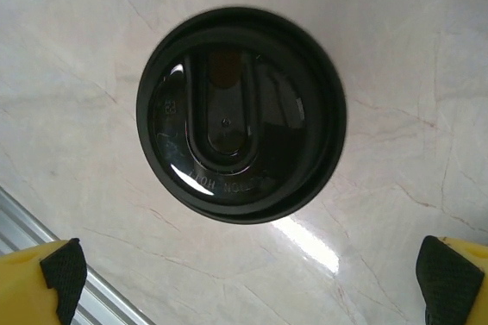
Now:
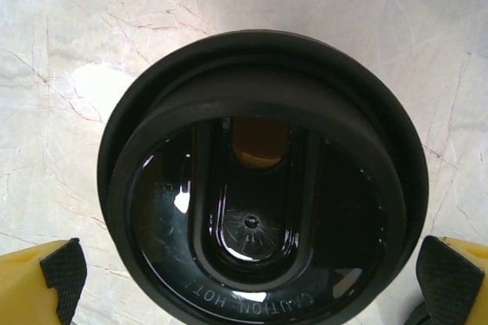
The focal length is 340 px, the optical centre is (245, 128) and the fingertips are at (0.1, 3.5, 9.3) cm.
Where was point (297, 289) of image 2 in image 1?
[258, 170]
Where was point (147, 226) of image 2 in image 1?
[162, 133]
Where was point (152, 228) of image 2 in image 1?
[165, 134]
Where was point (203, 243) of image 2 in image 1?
[195, 137]
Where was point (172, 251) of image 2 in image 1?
[178, 149]
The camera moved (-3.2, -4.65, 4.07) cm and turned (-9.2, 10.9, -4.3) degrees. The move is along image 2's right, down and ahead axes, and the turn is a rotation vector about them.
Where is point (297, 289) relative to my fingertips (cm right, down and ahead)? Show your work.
In image 1: (258, 170)
Lens distortion: small
With the camera's turn undone = (258, 170) rotated by (9.2, -10.9, 4.3) degrees = (192, 114)
Parallax in y = 114 - 289 = -175 px
Pixels from centre = 114 - 128 = -14 px
Depth = (focal length * move down - pixels from centre * move ahead) / parallax = (340 * (-4.65) - (-14) * 4.07) / (-175) = (-1581 - (-56.98)) / (-175) = -1524.02 / (-175) = 8.7 cm
Right of the camera = (x - centre x) * depth / focal length = (297 - 245) * 8.7 / 340 = 1.3 cm
Down from the camera = (y - centre y) * depth / focal length = (289 - 128) * 8.7 / 340 = 4.1 cm
From the fingertips = (right, down, depth) - fingertips = (1.3, 4.1, 8.7) - (0.1, 3.5, 9.3) = (1.2, 0.6, -0.6) cm
Would the fingertips close on that exact spot? yes
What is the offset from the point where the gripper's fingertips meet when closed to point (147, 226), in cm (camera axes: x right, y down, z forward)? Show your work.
In image 1: (162, 133)
Lens distortion: small
With the camera's turn undone = (162, 133) rotated by (9.2, -10.9, 4.3) degrees = (90, 67)
Parallax in y = 67 - 226 = -159 px
Pixels from centre = 67 - 128 = -61 px
Depth = (focal length * move down - pixels from centre * move ahead) / parallax = (340 * (-4.65) - (-61) * 4.07) / (-159) = (-1581 - (-248.27)) / (-159) = -1332.73 / (-159) = 8.4 cm
Right of the camera = (x - centre x) * depth / focal length = (147 - 245) * 8.4 / 340 = -2.4 cm
Down from the camera = (y - centre y) * depth / focal length = (226 - 128) * 8.4 / 340 = 2.4 cm
From the fingertips = (right, down, depth) - fingertips = (-2.4, 2.4, 8.4) - (0.1, 3.5, 9.3) = (-2.5, -1.1, -0.9) cm
Would the fingertips close on that exact spot? maybe
